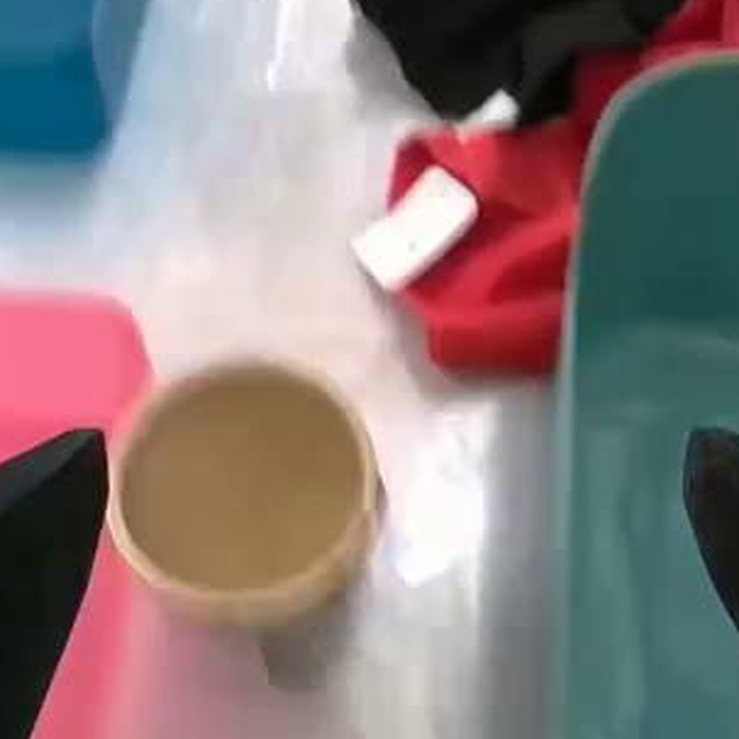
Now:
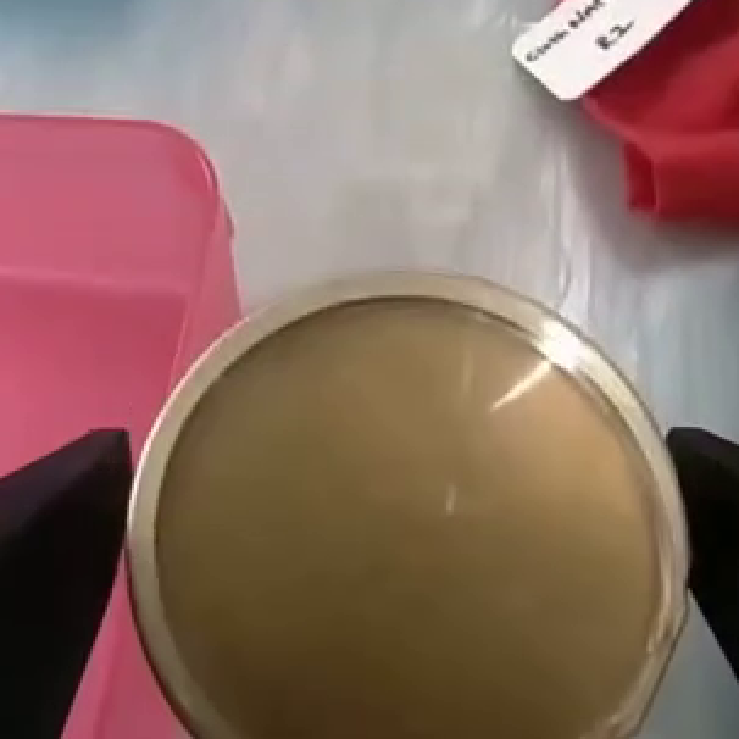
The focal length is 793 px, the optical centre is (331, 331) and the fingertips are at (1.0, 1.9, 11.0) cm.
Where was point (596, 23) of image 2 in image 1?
[405, 233]
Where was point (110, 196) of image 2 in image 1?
[69, 350]
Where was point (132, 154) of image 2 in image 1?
[89, 324]
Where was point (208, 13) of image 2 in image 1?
[138, 217]
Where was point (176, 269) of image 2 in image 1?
[110, 402]
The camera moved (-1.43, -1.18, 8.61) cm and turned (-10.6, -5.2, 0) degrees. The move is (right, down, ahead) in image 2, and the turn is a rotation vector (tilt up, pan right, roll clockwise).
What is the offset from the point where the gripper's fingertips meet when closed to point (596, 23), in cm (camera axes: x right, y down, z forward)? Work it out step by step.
Same point in image 1: (405, 233)
Lens distortion: small
Corrected for the turn = (405, 233) rotated by (10.6, 5.2, 0) degrees = (483, 76)
Shift in x = 483 − 596 = -113 px
Pixels from centre = 483 − 331 = 152 px
Depth = (focal length × move right − pixels from centre × move ahead) / shift = (793 × (-1.43) − 152 × 8.61) / (-113) = (-1133.99 − 1308.72) / (-113) = -2442.71 / (-113) = 21.6 cm
Right of the camera = (x − centre x) × depth / focal length = (596 − 331) × 21.6 / 793 = 7.2 cm
Down from the camera = (y − centre y) × depth / focal length = (23 − 331) × 21.6 / 793 = -8.4 cm
Offset = (right, down, depth) − fingertips = (7.2, -8.4, 21.6) − (1.0, 1.9, 11.0) = (6.2, -10.3, 10.6) cm
Between the fingers? no
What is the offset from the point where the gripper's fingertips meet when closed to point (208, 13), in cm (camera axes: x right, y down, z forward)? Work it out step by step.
Same point in image 1: (138, 217)
Lens distortion: small
Corrected for the turn = (138, 217) rotated by (10.6, 5.2, 0) degrees = (206, 65)
Shift in y = 65 − 13 = 52 px
Pixels from centre = 65 − 331 = -266 px
Depth = (focal length × move down − pixels from centre × move ahead) / shift = (793 × (-1.18) − (-266) × 8.61) / 52 = (-935.74 − (-2290.26)) / 52 = 1354.52 / 52 = 26.0 cm
Right of the camera = (x − centre x) × depth / focal length = (208 − 331) × 26.0 / 793 = -4.0 cm
Down from the camera = (y − centre y) × depth / focal length = (13 − 331) × 26.0 / 793 = -10.4 cm
Offset = (right, down, depth) − fingertips = (-4.0, -10.4, 26.0) − (1.0, 1.9, 11.0) = (-5.0, -12.3, 15.0) cm
Between the fingers? no
